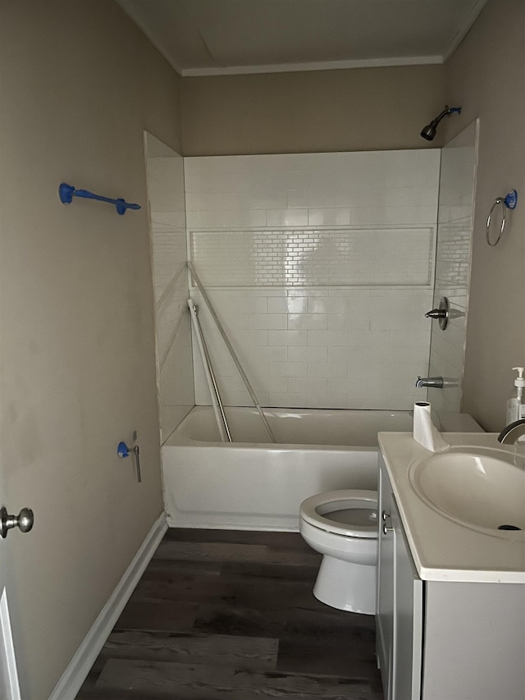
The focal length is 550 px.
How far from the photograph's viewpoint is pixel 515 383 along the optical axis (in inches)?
66.2

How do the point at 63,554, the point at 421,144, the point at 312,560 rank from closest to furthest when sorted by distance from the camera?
the point at 63,554 < the point at 312,560 < the point at 421,144

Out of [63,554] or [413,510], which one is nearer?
[413,510]

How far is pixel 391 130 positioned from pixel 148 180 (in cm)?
150

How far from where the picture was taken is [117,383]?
92.2 inches

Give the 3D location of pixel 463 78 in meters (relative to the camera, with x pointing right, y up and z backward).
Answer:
(0.99, 1.34, -2.72)

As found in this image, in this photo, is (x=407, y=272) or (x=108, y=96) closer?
(x=108, y=96)

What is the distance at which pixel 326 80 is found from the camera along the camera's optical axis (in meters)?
3.23

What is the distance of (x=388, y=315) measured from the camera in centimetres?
340

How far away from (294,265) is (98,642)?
2254 mm

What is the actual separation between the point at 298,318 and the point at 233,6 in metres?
1.71

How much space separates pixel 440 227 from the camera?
3.19 meters

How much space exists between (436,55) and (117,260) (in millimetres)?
2172

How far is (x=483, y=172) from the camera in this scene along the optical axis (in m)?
2.34

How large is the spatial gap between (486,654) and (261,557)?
69.2 inches

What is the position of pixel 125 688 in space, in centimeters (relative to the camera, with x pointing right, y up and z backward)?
(-48, -118, -192)

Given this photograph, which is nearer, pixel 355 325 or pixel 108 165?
pixel 108 165

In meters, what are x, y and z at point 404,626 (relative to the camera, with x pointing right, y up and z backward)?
(0.33, -0.65, -1.30)

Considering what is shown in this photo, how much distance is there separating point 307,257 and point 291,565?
69.9 inches

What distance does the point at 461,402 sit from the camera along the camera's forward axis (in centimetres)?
262

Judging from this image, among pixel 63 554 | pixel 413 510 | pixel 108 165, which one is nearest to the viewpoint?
pixel 413 510

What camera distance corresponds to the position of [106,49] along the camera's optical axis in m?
2.20

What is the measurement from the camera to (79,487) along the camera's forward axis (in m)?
1.99
